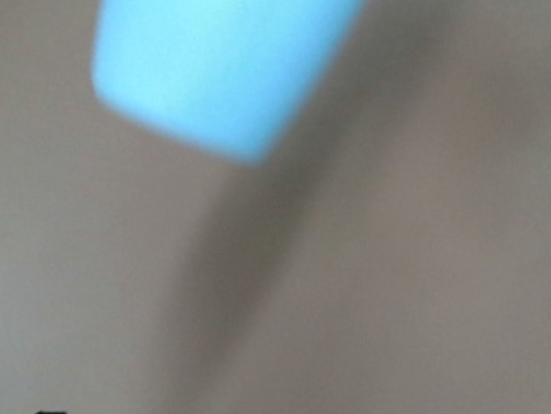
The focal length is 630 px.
The z-distance from the camera to point (501, 42) is 809 millimeters.
The 3D distance between point (280, 353) and point (102, 401) comes to 166 millimeters.
In this image, the depth of point (84, 295) is roughly 560 millimeters.
In this image, the depth of point (280, 353) is roughly 604 millimeters.
In camera coordinates, point (472, 374) has a depth of 667 millimeters.
